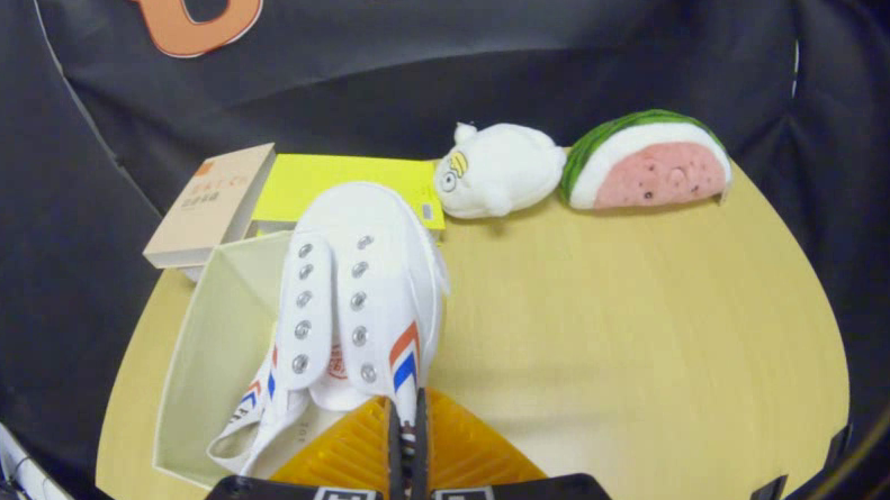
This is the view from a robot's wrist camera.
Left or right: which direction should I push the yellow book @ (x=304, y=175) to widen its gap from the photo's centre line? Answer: Left
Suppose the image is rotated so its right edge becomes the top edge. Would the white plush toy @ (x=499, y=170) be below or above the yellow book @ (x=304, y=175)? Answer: Above
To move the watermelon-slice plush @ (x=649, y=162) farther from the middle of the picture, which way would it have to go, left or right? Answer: Right
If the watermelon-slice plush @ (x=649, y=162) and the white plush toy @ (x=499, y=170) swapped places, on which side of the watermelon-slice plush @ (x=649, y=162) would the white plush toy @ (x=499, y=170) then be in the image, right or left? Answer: Right
